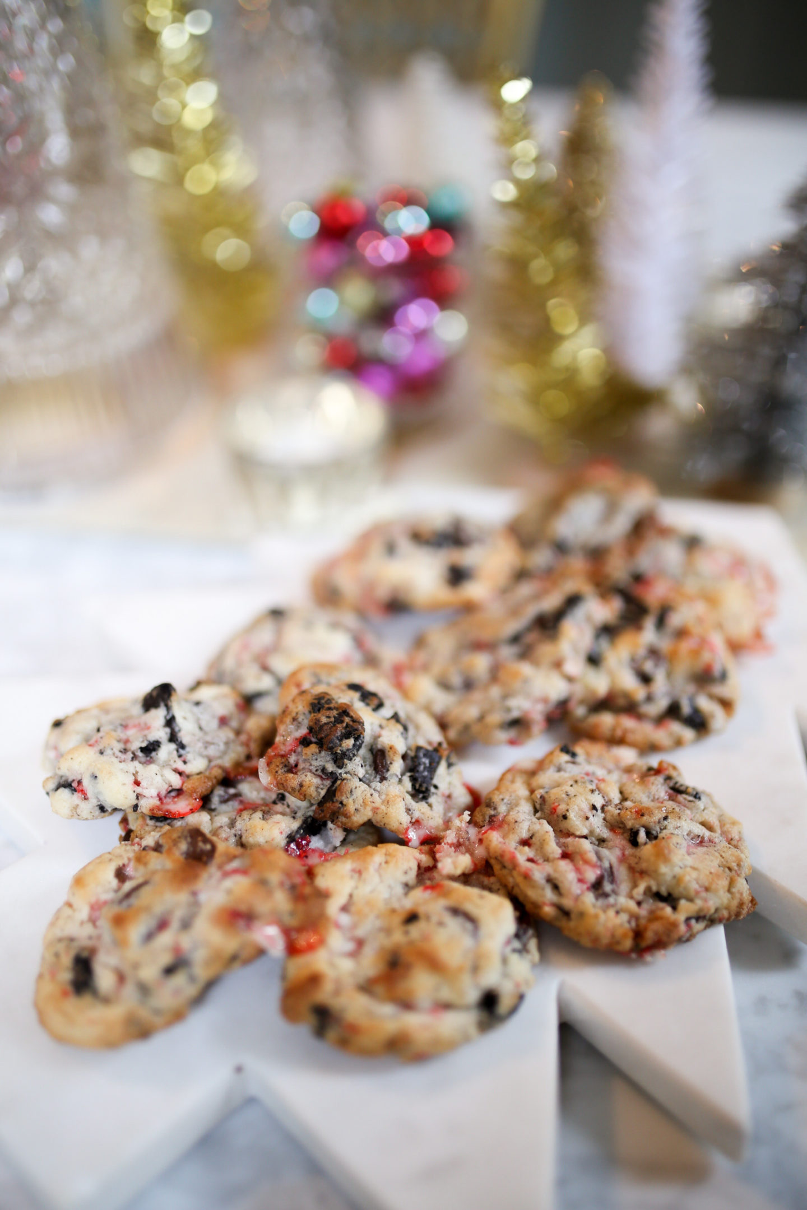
Between the gold glitter tree at (x=546, y=291) and the cookie at (x=163, y=932), the distance is twenty-nine centimetres.
Seen from the camera, the gold glitter tree at (x=546, y=291) lies at a depth of forty-five centimetres.
Seen from the camera, the cookie at (x=163, y=932) lies at a depth of twenty-eight centimetres.
